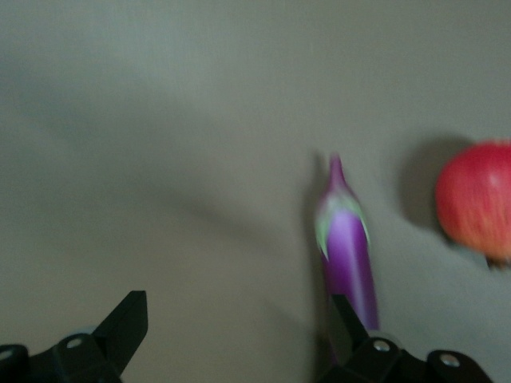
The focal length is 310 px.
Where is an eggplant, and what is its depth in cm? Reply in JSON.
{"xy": [347, 256], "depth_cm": 21.9}
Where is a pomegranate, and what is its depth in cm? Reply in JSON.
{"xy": [478, 199], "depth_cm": 18.8}
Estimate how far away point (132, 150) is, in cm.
26.4
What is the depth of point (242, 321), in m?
0.270
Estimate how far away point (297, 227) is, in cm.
25.7
